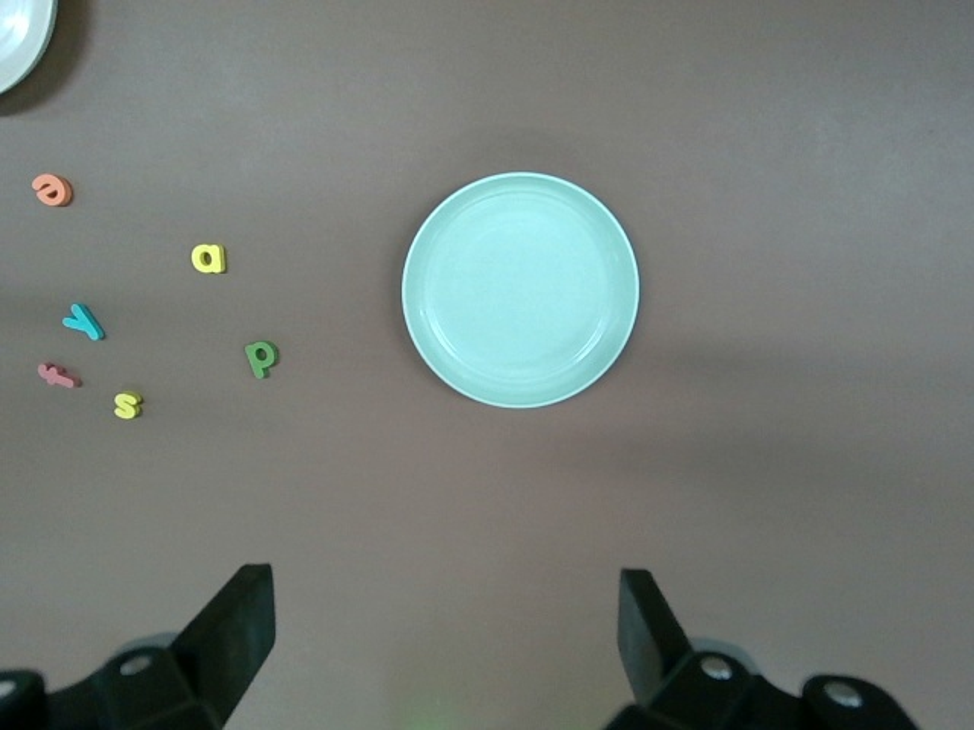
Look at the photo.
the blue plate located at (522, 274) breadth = 19.9 centimeters
